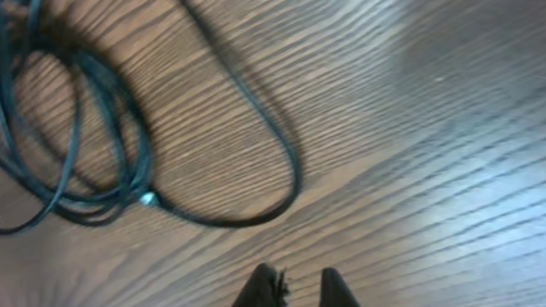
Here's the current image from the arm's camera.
Q: Tell me the distance from the camera to the point at (11, 84). Tell me briefly.
A: Close to 29.1 cm.
Q: Tell me the distance from the camera to the point at (473, 1). Tell me briefly.
A: 16.1 cm, roughly.
Q: What is the Euclidean distance between the point at (79, 120) and the point at (383, 251)? Tell me briefly.
A: I'd say 21.5 cm.
Q: Check whether the point at (383, 251) lies at a greater depth than the point at (488, 4). (Y/N)
A: Y
Q: Please determine whether the point at (496, 196) is closer to the camera than the point at (79, 120). (Y/N)
A: Y
Q: Would you say the point at (32, 82) sits under 50 cm away from the camera? (Y/N)
A: Y
Q: Calculate the distance from the point at (496, 196) to the point at (473, 1). Tell me briefly.
A: 9.8 cm
